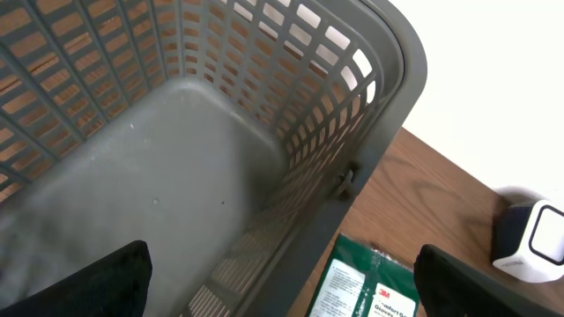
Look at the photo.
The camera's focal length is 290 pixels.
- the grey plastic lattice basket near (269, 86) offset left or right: left: 0.02 metres
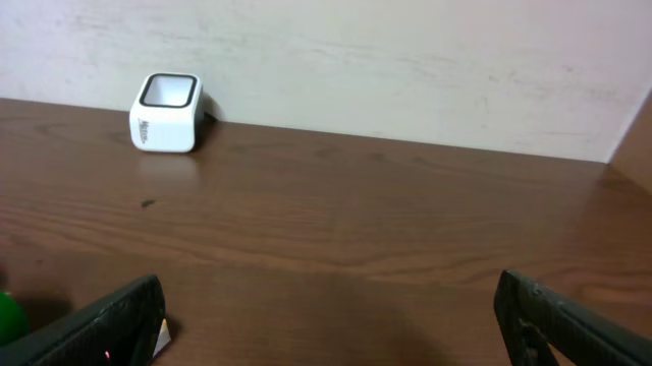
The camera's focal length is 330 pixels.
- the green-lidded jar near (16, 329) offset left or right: left: 0.20 metres
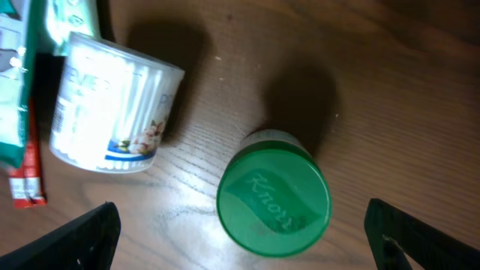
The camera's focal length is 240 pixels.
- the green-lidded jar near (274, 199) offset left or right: right: 0.02 metres
